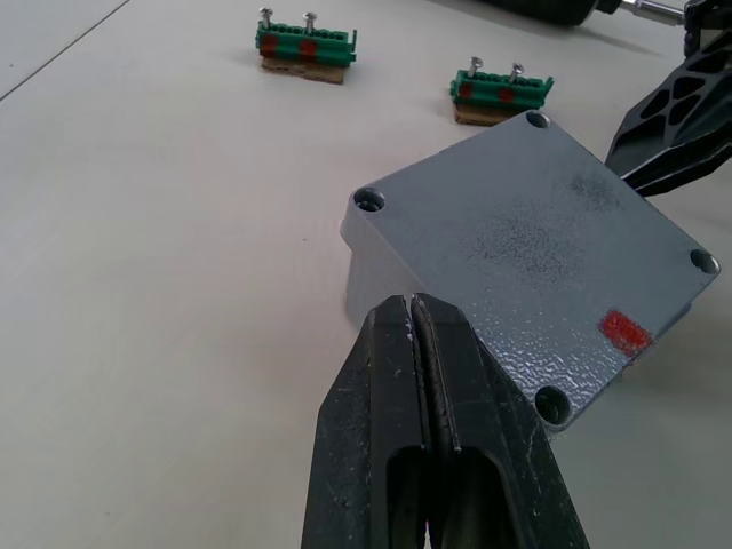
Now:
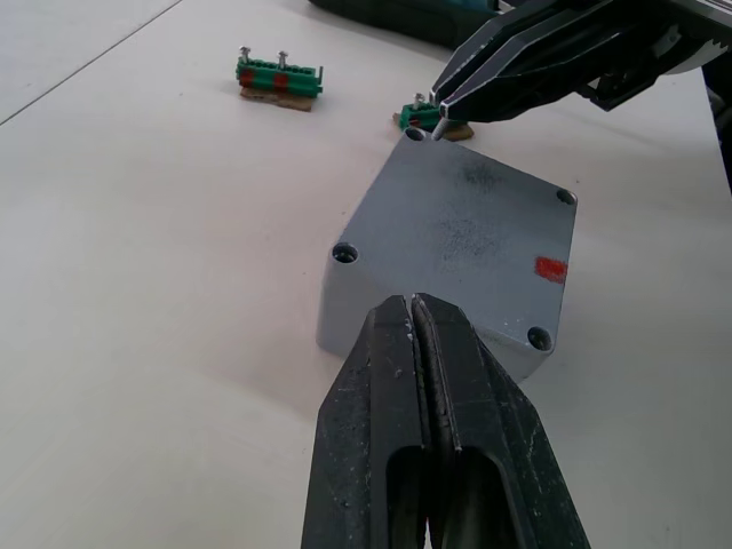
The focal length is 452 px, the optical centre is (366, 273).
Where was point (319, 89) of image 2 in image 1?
[352, 57]
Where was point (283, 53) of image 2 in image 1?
[310, 15]
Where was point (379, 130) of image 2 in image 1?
[426, 102]
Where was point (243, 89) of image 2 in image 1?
[264, 60]
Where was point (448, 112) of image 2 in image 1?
moved
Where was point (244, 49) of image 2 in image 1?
[265, 11]
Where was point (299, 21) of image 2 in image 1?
out of view
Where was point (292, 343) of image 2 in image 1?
hidden
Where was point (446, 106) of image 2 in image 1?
moved
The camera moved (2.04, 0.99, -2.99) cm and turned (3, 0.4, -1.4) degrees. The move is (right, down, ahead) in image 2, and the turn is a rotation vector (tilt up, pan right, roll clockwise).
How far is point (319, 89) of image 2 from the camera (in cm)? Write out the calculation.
Match in image 1: (352, 57)
Lens distortion: small
Corrected for the turn = (352, 57) rotated by (-3, -0.4, 1.4) degrees = (354, 85)
Shift in x = 354 − 319 = 35 px
Pixels from centre = 354 − 366 = -12 px
Depth = (focal length × move right − pixels from centre × move ahead) ÷ shift = (452 × 2.04 − (-12) × (-2.99)) ÷ 35 = (922.08 − 35.88) ÷ 35 = 886.2 ÷ 35 = 25.3 cm
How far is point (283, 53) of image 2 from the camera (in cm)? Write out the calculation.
Match in image 1: (310, 15)
Lens distortion: small
Corrected for the turn = (310, 15) rotated by (-3, -0.4, 1.4) degrees = (314, 44)
Shift in x = 314 − 283 = 31 px
Pixels from centre = 314 − 366 = -52 px
Depth = (focal length × move right − pixels from centre × move ahead) ÷ shift = (452 × 2.04 − (-52) × (-2.99)) ÷ 31 = (922.08 − 155.48) ÷ 31 = 766.6 ÷ 31 = 24.7 cm
